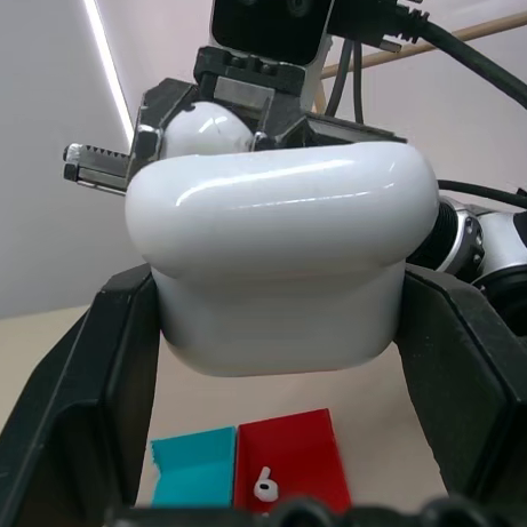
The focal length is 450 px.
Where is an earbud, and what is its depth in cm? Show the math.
Location: (266, 487)
Endpoints: (266, 466), (266, 502)
Size in the image = 502 − 466 = 36 px
True size ≈ 2.6 cm
Distance = focal length × true size ÷ size in the image = 450 × 2.6 ÷ 36 = 32.5 cm
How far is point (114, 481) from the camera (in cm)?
6.8
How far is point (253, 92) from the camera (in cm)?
15.6
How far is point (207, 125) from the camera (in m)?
0.124
